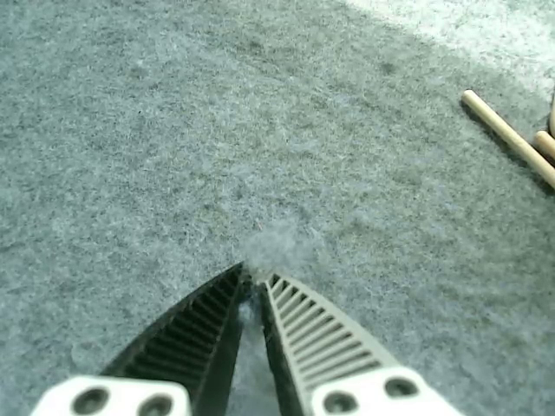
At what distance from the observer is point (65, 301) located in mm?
157

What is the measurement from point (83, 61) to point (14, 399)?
0.154 m

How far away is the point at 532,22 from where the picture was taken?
0.683 feet

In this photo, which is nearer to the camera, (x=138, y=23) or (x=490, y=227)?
(x=490, y=227)

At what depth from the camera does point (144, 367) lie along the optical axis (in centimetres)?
8.2

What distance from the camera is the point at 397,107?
189 mm

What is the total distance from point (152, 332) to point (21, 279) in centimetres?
10.0

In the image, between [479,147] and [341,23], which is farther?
[341,23]

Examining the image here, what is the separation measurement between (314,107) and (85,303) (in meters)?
0.132

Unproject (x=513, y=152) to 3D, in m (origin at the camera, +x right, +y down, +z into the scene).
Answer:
(0.109, -0.026, 0.182)

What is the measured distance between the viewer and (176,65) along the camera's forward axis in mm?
197

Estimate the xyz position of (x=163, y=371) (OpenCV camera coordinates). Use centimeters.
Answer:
(-2.4, 3.4, 8.3)

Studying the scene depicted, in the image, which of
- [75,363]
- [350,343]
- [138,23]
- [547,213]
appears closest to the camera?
[350,343]

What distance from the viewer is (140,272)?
0.529 feet

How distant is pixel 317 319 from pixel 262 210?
0.252 feet

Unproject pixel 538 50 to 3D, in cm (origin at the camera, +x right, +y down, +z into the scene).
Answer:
(13.5, -8.1, 20.2)

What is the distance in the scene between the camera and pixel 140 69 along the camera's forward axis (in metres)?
0.196

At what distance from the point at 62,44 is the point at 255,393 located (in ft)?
0.629

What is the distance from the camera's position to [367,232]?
6.60 inches

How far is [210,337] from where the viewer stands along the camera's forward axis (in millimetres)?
96

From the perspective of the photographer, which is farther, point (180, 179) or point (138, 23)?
point (138, 23)

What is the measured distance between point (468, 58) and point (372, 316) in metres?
0.140

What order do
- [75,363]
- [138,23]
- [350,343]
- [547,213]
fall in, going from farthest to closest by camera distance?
[138,23] > [547,213] > [75,363] > [350,343]
